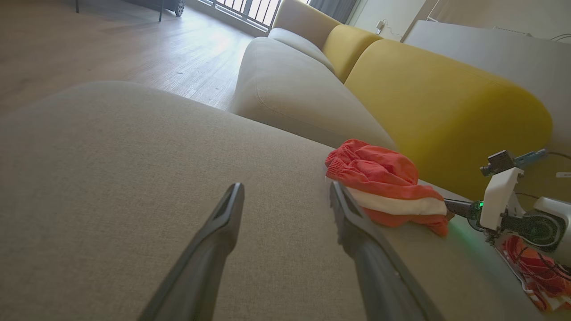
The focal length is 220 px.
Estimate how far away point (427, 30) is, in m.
1.348
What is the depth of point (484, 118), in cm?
60.8
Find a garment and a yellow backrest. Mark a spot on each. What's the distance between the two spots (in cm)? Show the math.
Garment: at (377, 173), depth ≈ 28.3 cm
Yellow backrest: at (457, 115), depth ≈ 65.2 cm
Difference across the image ≈ 42.9 cm
Depth difference = 65.2 - 28.3 = 36.9 cm
Straight-line distance = √(difference across the image² + depth difference²) = √(42.9² + 36.9²) = 56.6 cm
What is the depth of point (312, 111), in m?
0.620
